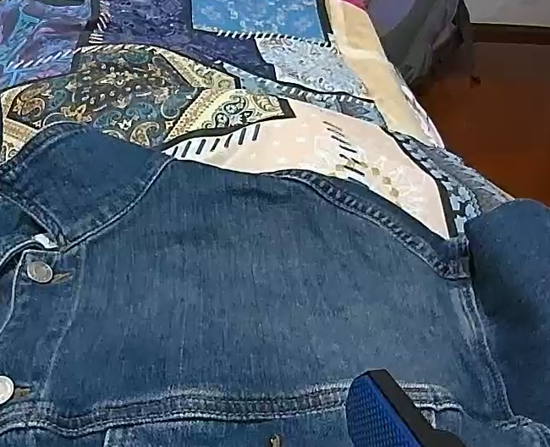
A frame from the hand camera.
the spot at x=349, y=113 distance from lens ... 22 in
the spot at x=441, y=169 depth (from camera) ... 15 in
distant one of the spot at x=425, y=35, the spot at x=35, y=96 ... the spot at x=425, y=35
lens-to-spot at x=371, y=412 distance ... 4 in
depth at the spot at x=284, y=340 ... 9 in
